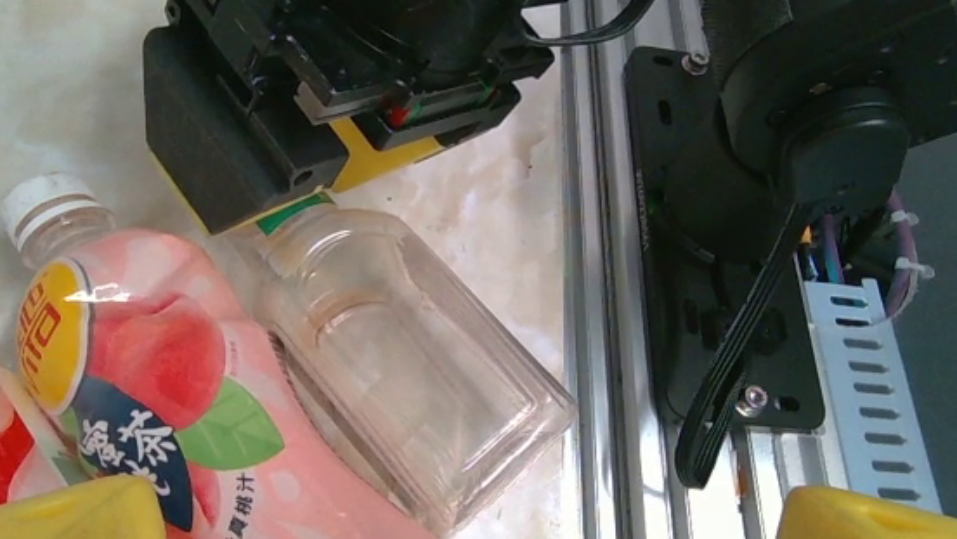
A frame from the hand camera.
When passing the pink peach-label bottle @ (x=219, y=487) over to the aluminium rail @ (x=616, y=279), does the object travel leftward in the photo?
no
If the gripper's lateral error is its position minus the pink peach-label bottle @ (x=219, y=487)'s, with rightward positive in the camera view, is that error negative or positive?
positive
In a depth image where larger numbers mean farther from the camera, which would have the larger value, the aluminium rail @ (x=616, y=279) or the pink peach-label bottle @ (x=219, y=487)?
the aluminium rail
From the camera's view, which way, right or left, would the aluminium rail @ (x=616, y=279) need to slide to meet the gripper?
left
